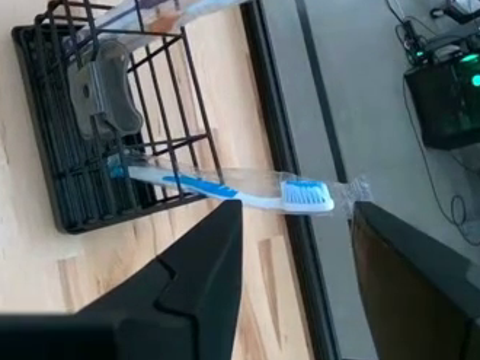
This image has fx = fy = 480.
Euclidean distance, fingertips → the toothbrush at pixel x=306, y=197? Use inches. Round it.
6 in
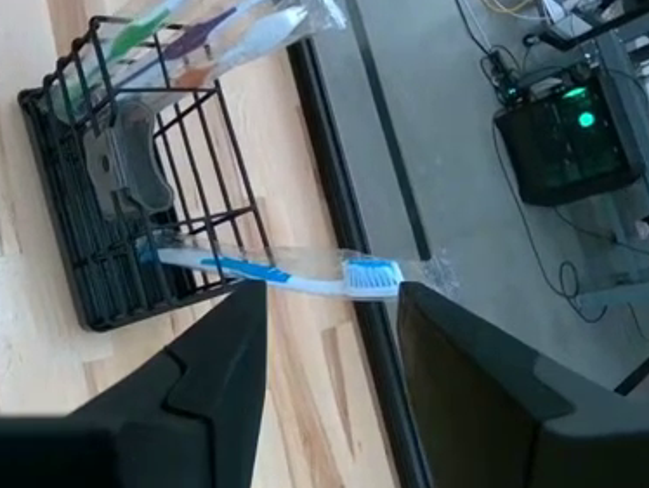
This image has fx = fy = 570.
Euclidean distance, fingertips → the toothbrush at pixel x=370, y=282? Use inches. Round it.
6 in
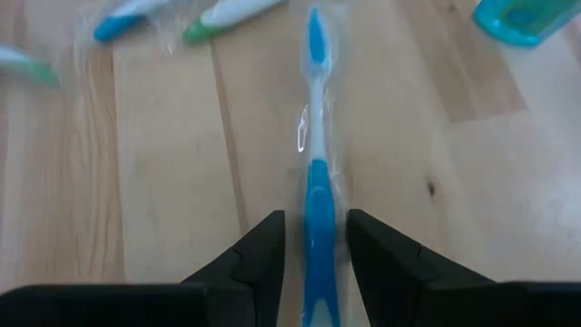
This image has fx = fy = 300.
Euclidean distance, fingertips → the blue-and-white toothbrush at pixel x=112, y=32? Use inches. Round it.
5 in
